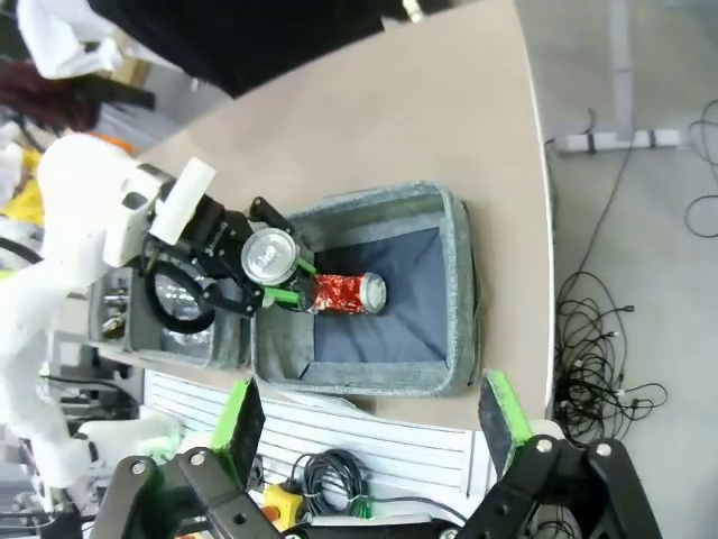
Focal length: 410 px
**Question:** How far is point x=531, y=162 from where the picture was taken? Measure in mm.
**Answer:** 441

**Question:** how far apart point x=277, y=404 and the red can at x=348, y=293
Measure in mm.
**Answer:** 420

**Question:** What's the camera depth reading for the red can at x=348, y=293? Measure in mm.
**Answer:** 486

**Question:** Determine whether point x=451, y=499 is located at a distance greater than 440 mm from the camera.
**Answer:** Yes

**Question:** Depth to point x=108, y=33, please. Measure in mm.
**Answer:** 940

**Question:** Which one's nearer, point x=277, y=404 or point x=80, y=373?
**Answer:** point x=277, y=404

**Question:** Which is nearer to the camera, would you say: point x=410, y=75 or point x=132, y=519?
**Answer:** point x=132, y=519

